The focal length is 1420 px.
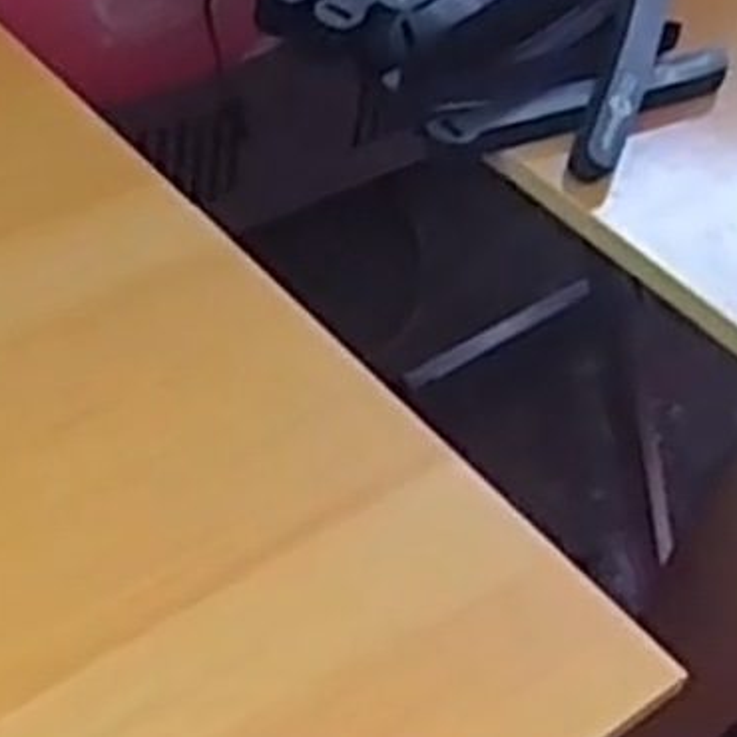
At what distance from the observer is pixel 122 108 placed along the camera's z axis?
1.023 m

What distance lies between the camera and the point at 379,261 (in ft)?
5.079

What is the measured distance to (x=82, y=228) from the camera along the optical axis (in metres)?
0.582

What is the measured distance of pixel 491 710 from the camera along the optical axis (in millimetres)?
487

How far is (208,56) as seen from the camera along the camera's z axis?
1045 millimetres

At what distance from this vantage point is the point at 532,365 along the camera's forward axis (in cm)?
131.7

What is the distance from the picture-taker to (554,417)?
132.4 cm

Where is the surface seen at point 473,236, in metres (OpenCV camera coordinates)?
(0.110, -0.142, 1.536)

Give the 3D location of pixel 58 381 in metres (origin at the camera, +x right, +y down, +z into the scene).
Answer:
(-0.119, 0.005, 0.539)

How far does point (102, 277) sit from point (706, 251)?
0.793 metres

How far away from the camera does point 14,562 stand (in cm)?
49.0

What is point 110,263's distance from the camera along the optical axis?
1.880 feet

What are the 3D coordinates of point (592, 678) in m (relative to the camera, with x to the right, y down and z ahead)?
(0.076, 0.106, 0.506)
